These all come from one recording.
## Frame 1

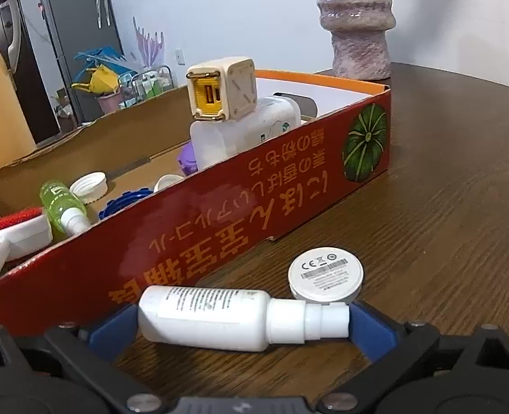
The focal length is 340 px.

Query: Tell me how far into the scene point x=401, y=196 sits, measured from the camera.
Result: About 9.3 in.
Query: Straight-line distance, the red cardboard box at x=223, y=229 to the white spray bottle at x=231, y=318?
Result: About 2.3 in.
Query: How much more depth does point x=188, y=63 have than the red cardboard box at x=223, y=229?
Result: About 57.2 in.
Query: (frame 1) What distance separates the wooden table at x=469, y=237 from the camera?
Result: About 7.4 in.
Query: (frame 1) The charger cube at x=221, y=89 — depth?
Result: About 8.1 in.
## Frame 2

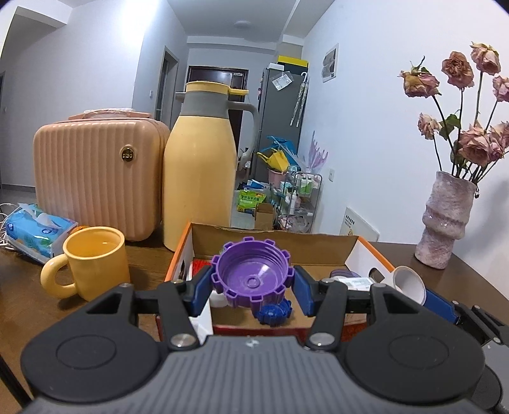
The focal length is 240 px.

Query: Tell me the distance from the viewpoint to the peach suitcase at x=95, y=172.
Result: About 14.2 in.
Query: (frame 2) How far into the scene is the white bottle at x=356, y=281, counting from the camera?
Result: About 11.6 in.
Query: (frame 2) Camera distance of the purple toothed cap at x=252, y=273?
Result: About 6.3 in.
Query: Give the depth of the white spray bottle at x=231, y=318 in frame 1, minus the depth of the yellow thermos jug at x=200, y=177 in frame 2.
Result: -10.1 in.
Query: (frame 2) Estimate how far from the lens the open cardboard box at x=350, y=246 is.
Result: About 17.6 in.
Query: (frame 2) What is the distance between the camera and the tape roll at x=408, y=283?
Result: About 7.0 in.
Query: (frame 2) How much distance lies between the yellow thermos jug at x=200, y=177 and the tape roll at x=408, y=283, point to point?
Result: About 13.4 in.
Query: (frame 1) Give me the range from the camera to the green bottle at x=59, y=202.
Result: About 10.1 in.
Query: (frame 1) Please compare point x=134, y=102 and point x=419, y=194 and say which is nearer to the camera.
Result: Point x=419, y=194.
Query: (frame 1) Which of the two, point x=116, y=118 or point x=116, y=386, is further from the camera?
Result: Point x=116, y=118.
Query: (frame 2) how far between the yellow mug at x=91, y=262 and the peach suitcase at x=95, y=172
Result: About 7.8 in.
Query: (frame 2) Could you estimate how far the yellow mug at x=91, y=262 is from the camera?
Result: About 9.6 in.
